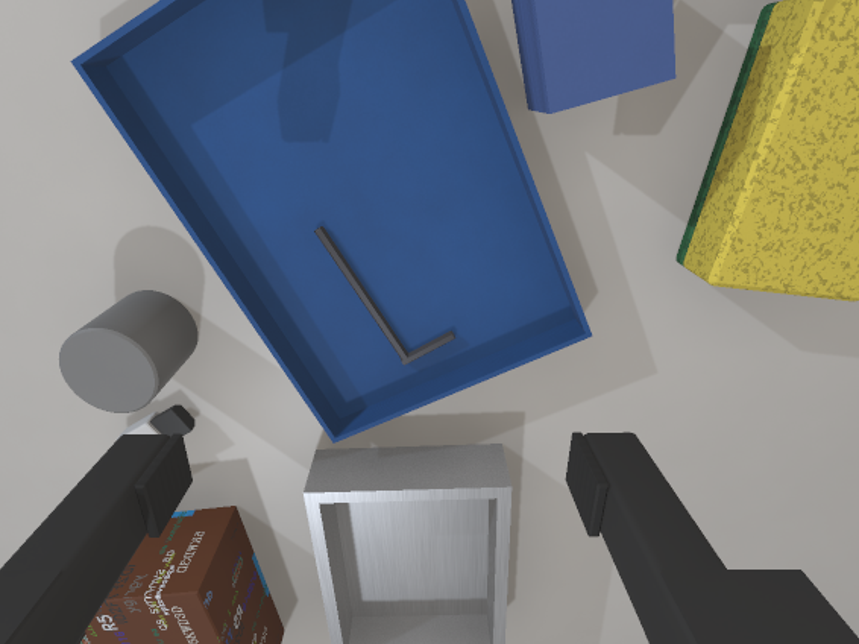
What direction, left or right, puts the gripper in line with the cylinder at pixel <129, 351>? Should be left.
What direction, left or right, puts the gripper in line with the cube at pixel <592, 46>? Should be right.
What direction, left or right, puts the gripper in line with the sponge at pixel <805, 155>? Should be right.
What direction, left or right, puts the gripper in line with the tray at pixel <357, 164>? Should be left.
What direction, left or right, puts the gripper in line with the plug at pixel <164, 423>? Should be left.
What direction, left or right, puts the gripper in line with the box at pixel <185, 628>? Should be left.
